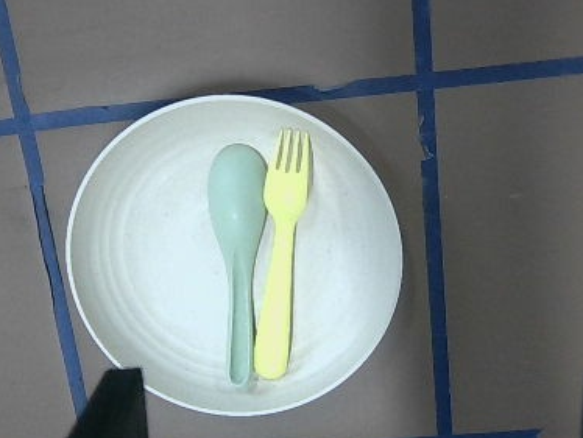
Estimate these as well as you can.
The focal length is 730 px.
what's the forward distance to the plate near <144, 257> from the fingertips along the approach axis -> 29.1 cm.
Relative to the gripper, is the plate near <144, 257> on the left? -> Yep.
